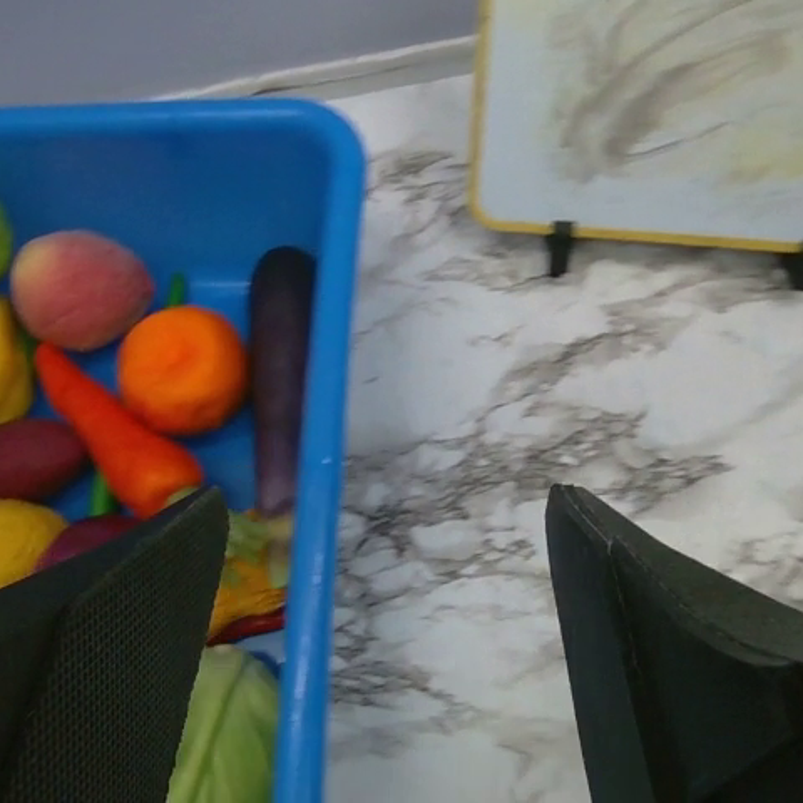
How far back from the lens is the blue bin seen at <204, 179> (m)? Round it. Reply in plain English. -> Along the camera's viewing axis, the blue bin seen at <204, 179> is 0.40 m out.
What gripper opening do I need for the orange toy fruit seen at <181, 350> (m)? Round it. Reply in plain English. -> From the image, the width of the orange toy fruit seen at <181, 350> is estimated at 0.07 m.
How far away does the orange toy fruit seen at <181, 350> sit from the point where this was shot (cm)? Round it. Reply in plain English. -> The orange toy fruit seen at <181, 350> sits 40 cm from the camera.
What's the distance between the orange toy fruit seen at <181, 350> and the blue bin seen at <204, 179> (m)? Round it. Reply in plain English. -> A straight line from the orange toy fruit seen at <181, 350> to the blue bin seen at <204, 179> would be 0.09 m long.
